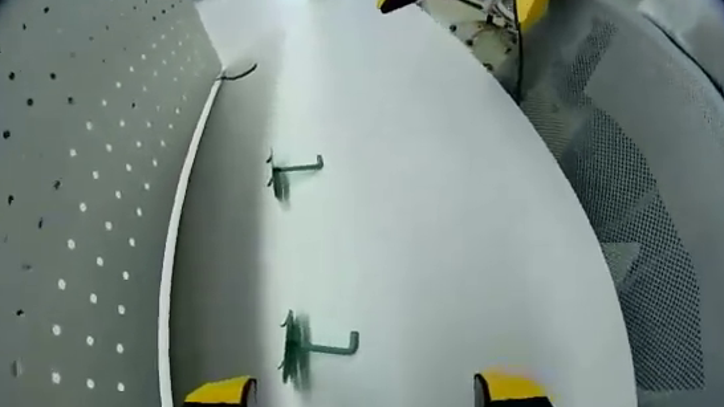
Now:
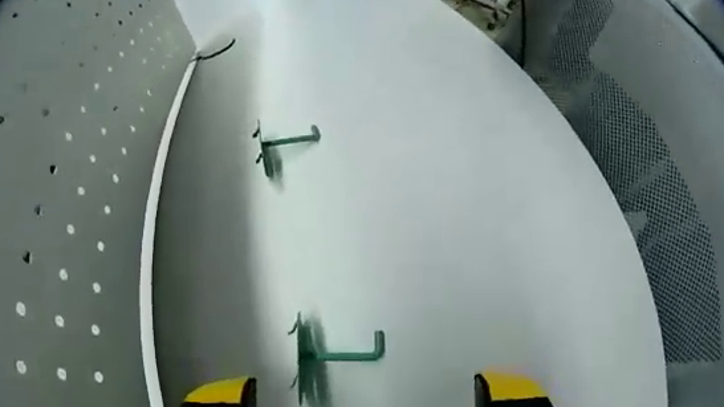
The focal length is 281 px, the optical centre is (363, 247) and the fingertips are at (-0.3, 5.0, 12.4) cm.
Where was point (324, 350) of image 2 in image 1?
[309, 342]
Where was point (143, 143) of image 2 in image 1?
[169, 161]
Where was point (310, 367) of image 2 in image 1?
[295, 354]
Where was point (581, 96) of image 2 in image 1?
[577, 124]
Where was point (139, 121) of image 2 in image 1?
[167, 138]
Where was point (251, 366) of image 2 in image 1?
[253, 368]
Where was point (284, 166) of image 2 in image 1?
[291, 189]
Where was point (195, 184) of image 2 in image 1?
[213, 203]
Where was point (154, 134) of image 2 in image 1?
[180, 151]
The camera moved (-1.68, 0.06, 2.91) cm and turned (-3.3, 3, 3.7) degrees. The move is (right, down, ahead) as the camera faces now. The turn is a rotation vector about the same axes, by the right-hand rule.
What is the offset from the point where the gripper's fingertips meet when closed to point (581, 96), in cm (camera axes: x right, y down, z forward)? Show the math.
Match in image 1: (577, 124)
Lens distortion: too large to triangulate
Estimated depth ≈ 16.0 cm
Right of the camera ≈ 18.9 cm
Down from the camera ≈ -13.1 cm
Offset = (right, down, depth) − fingertips = (18.9, -13.1, 16.0) − (-0.3, 5.0, 12.4) = (19.2, -18.1, 3.6) cm
Would closing now pinch that exact spot? no
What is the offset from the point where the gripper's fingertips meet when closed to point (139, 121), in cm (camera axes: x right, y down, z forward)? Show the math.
Match in image 1: (167, 138)
Lens distortion: too large to triangulate
Estimated depth ≈ 15.9 cm
Right of the camera ≈ -18.4 cm
Down from the camera ≈ -10.5 cm
Offset = (right, down, depth) − fingertips = (-18.4, -10.5, 15.9) − (-0.3, 5.0, 12.4) = (-18.1, -15.5, 3.5) cm
Would closing now pinch that exact spot? no
